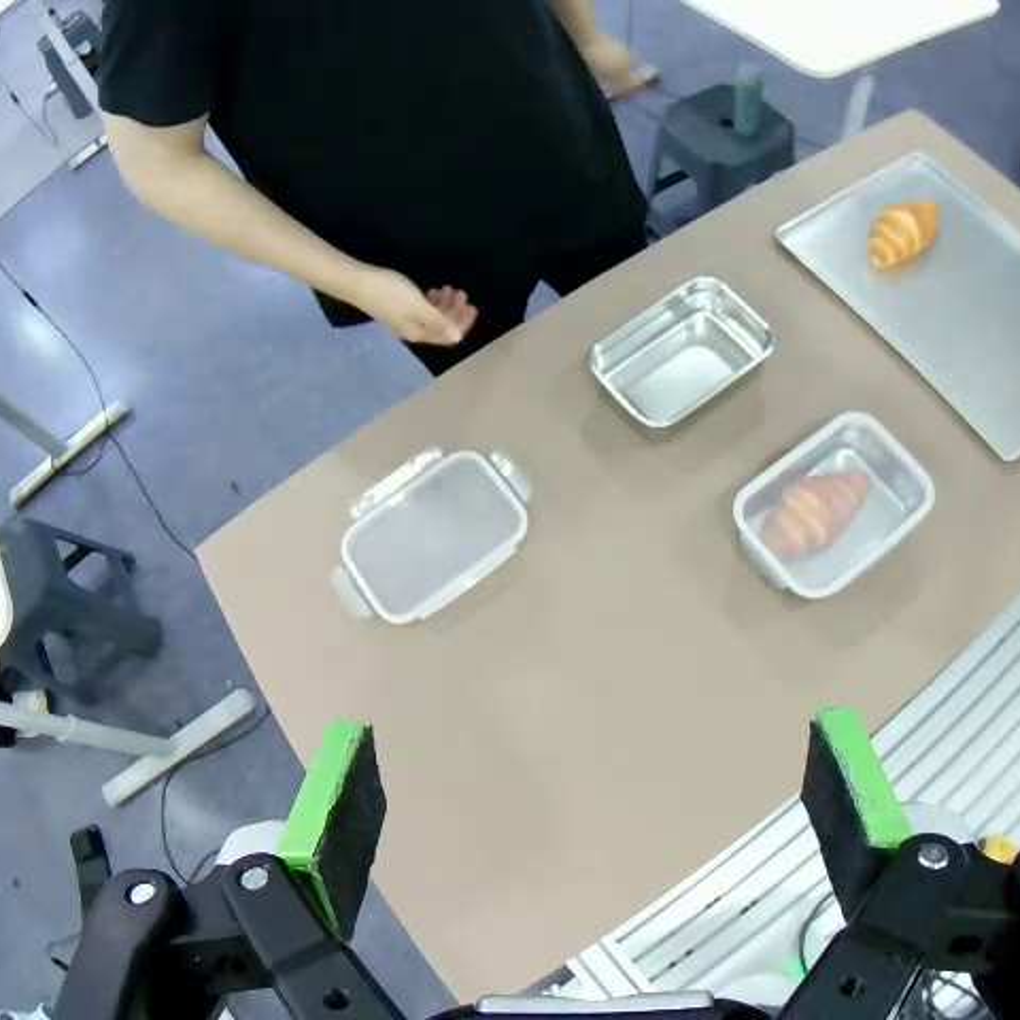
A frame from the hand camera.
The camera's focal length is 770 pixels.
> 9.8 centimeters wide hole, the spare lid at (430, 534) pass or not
No
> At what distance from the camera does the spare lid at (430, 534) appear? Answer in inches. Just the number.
31.5
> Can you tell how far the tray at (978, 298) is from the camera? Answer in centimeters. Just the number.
87.5
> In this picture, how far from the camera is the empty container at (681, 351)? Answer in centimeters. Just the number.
87.1
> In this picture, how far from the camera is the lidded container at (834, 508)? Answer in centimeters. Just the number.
78.0
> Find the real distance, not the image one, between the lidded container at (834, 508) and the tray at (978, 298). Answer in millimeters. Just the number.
375
